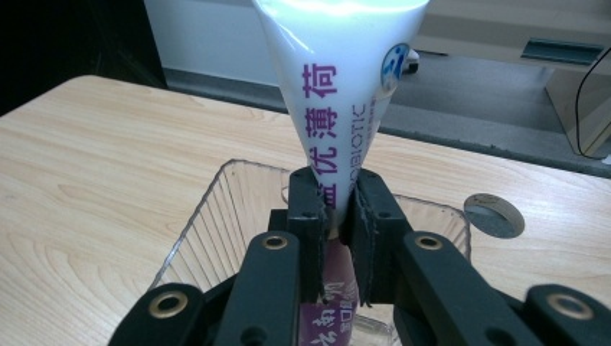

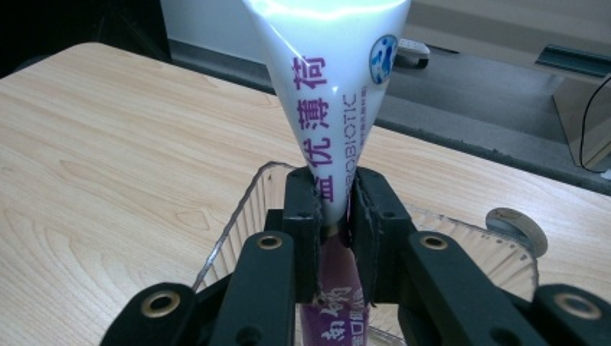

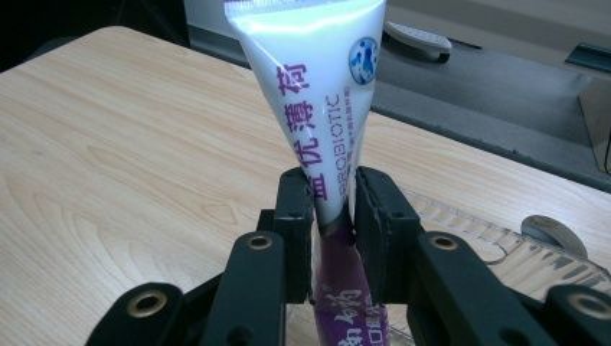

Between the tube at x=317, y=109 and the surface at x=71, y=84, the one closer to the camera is the tube at x=317, y=109.
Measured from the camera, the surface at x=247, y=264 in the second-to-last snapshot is 6.3cm away.
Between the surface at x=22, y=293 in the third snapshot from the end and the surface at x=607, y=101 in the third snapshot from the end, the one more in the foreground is the surface at x=22, y=293 in the third snapshot from the end.
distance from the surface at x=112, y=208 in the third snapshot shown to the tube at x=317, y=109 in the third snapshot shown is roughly 22.2cm
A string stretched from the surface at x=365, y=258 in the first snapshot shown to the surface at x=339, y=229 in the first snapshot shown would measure 1.6cm.
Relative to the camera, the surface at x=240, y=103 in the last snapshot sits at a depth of 33.2cm.
